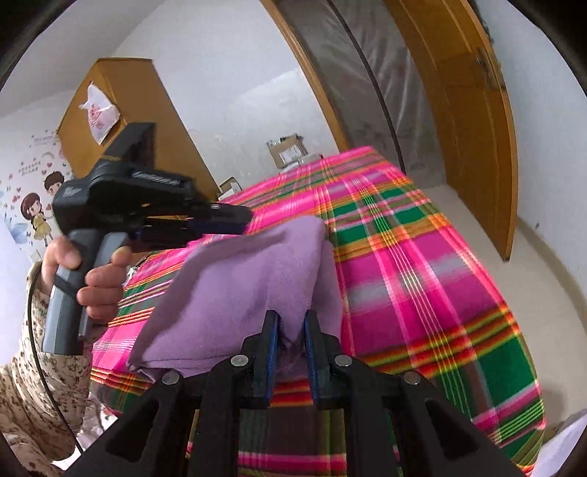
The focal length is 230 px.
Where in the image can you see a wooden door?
(473, 128)

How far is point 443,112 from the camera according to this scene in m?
1.010

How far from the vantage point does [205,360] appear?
0.148m

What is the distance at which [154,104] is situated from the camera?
1063mm

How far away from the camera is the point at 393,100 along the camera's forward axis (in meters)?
1.264

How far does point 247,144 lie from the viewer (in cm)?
143.1

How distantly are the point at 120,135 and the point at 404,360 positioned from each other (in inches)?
11.29

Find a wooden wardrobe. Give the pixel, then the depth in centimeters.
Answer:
[146,109], 100.0 centimeters

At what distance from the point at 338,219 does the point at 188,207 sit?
0.212 meters

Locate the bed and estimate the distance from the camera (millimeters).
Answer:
(421, 257), 189 millimeters

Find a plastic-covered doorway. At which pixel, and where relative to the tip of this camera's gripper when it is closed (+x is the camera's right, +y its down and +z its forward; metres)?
(367, 73), offset (0.552, -1.391, 1.045)

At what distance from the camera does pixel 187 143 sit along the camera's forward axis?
4.556 ft

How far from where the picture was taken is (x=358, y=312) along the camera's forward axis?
0.175 meters

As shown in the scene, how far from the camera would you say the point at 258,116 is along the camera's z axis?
1299 millimetres

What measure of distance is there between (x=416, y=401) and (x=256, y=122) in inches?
63.96

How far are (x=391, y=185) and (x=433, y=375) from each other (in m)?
0.307

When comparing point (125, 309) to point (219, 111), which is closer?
point (125, 309)

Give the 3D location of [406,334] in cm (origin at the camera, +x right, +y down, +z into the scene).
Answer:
(8.1, 5.4, 13.9)

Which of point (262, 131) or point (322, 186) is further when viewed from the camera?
point (262, 131)

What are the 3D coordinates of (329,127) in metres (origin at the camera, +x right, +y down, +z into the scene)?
(0.244, -0.847, 1.279)

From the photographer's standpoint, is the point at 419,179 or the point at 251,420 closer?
the point at 251,420

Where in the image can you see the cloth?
(249, 278)
